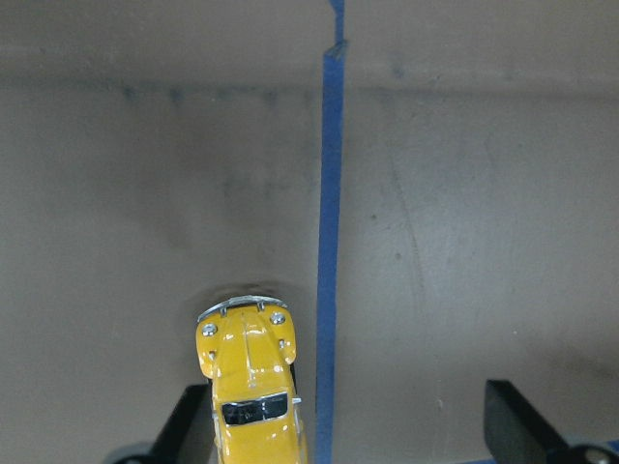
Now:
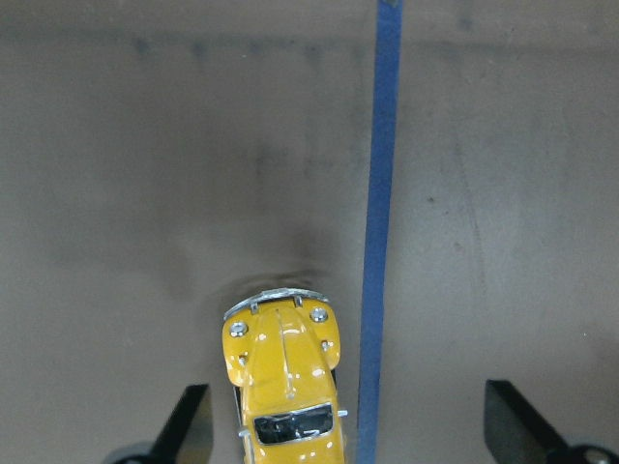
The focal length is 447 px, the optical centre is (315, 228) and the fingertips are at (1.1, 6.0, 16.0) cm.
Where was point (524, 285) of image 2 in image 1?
[459, 290]
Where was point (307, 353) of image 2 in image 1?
[267, 350]
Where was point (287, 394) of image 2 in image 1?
[250, 384]
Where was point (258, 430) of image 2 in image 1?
[225, 414]
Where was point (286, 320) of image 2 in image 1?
[250, 322]
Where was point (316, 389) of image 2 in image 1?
[275, 380]
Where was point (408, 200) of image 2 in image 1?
[354, 217]
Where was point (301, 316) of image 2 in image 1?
[262, 319]
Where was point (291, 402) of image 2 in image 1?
[253, 391]
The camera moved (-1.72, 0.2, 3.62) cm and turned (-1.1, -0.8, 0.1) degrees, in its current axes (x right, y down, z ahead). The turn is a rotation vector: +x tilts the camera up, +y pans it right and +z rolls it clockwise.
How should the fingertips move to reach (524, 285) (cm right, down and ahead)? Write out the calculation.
Match in image 1: (459, 290)
Lens distortion: small
Without the rotation = (459, 290) rotated by (1.1, 0.8, -0.1) degrees = (466, 281)
Disparity in x = 466 − 524 = -58 px
Pixels from centre = 466 − 315 = 151 px
Depth = (focal length × move right − pixels from centre × move ahead) / disparity = (447 × (-1.72) − 151 × 3.62) / (-58) = (-768.84 − 546.62) / (-58) = -1315.46 / (-58) = 22.7 cm
Right of the camera = (x − centre x) × depth / focal length = (524 − 315) × 22.7 / 447 = 10.6 cm
Down from the camera = (y − centre y) × depth / focal length = (285 − 228) × 22.7 / 447 = 2.9 cm
Offset = (right, down, depth) − fingertips = (10.6, 2.9, 22.7) − (1.1, 6.0, 16.0) = (9.5, -3.1, 6.7) cm
If I closed now, would that point be between the fingertips? no
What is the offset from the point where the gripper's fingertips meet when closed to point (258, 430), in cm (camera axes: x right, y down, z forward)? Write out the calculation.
Match in image 1: (225, 414)
Lens distortion: small
Without the rotation = (225, 414) rotated by (1.1, 0.8, -0.1) degrees = (232, 404)
Disparity in x = 232 − 258 = -26 px
Pixels from centre = 232 − 315 = -83 px
Depth = (focal length × move right − pixels from centre × move ahead) / disparity = (447 × (-1.72) − (-83) × 3.62) / (-26) = (-768.84 − (-300.46)) / (-26) = -468.38 / (-26) = 18.0 cm
Right of the camera = (x − centre x) × depth / focal length = (258 − 315) × 18.0 / 447 = -2.3 cm
Down from the camera = (y − centre y) × depth / focal length = (430 − 228) × 18.0 / 447 = 8.1 cm
Offset = (right, down, depth) − fingertips = (-2.3, 8.1, 18.0) − (1.1, 6.0, 16.0) = (-3.4, 2.1, 2.0) cm
If I closed now, would that point be between the fingertips? no
